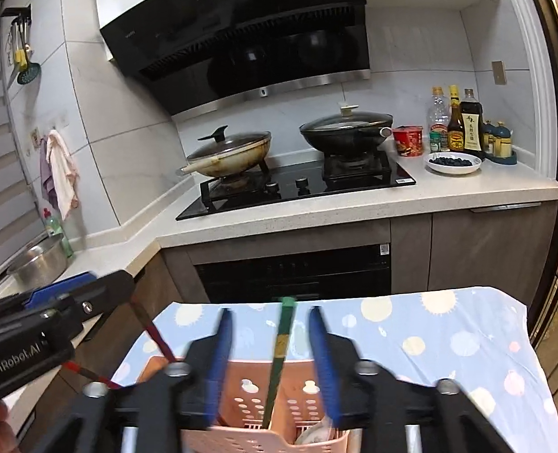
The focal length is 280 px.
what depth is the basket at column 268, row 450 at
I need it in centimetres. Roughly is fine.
It's roughly 18 cm from the lens.
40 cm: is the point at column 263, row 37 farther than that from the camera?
Yes.
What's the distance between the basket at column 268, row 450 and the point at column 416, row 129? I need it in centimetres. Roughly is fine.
Estimated: 110 cm.
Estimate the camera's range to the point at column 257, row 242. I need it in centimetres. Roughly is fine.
Approximately 76 cm.
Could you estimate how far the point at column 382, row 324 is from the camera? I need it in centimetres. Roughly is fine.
I'd say 38 cm.
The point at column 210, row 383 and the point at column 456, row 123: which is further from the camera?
My answer is the point at column 456, row 123.
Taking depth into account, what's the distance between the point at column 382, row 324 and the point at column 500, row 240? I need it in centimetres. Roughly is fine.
I'd say 58 cm.
